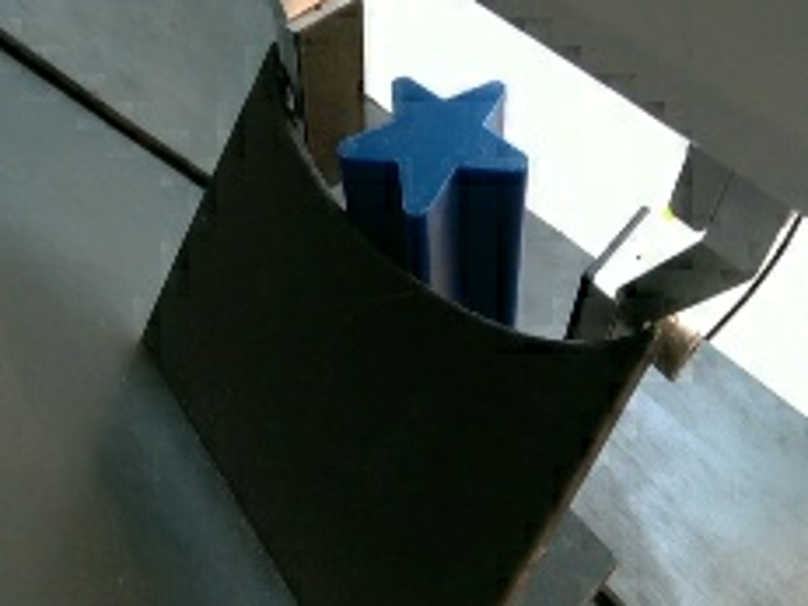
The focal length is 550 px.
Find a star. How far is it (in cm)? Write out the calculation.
Location: (438, 190)
Edges: (349, 195), (524, 202)
Size in the image = √((524 - 349)² + (202 - 195)²) = 175 px
Physical size ≈ 4.1 cm
Distance from the camera = focal length · physical size / size in the image = 550 · 4.1 / 175 = 12.9 cm
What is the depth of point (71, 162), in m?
0.246
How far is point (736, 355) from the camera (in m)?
0.465
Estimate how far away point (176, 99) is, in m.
0.407
